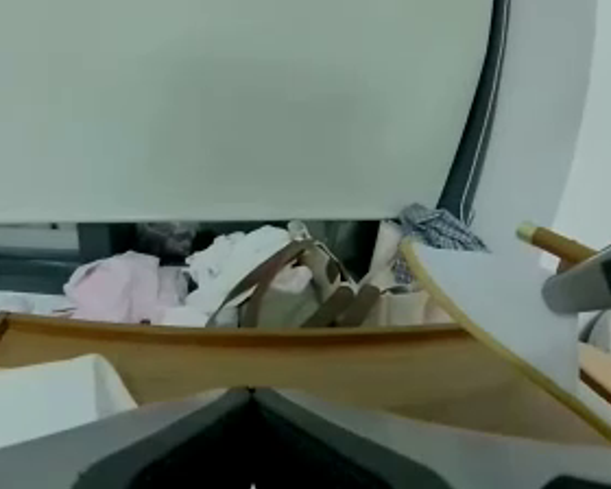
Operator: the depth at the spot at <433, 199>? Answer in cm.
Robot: It's roughly 87.8 centimetres from the lens.
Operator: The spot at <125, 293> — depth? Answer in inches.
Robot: It's about 23.2 inches away.
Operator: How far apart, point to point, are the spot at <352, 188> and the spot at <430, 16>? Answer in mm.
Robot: Approximately 428 millimetres.
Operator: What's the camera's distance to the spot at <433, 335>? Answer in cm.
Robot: It's 37.7 centimetres away.
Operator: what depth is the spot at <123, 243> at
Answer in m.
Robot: Estimated at 0.696 metres.
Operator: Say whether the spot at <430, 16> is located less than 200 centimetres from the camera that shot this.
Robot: yes
